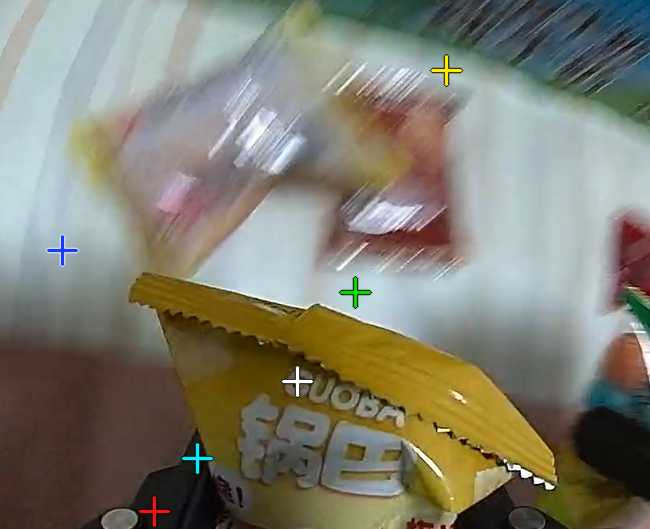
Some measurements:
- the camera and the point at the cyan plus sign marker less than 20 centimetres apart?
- yes
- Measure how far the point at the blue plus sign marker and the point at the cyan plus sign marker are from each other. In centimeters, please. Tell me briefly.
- 14.8 centimetres or so.
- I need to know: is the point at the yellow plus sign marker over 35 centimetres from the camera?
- no
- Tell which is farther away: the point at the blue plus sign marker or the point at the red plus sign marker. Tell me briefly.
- My answer is the point at the blue plus sign marker.
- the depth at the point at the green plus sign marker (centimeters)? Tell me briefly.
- 21.9 centimetres, roughly.
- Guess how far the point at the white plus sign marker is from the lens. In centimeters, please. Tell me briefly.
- 7.8 centimetres, roughly.
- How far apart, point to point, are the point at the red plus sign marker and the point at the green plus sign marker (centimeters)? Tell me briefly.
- That's roughly 15.1 centimetres.
